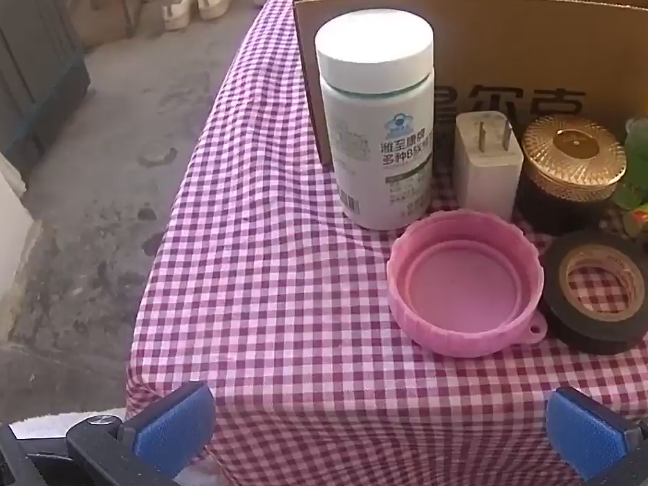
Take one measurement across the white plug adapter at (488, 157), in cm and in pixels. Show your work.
True span ≈ 5.2 cm
Opposite edges: (486, 212), (490, 110)
Span in pixels = √((490 - 486)² + (212 - 110)²) = 102 px
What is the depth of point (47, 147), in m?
1.021
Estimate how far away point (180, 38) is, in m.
1.311
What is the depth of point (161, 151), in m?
1.006
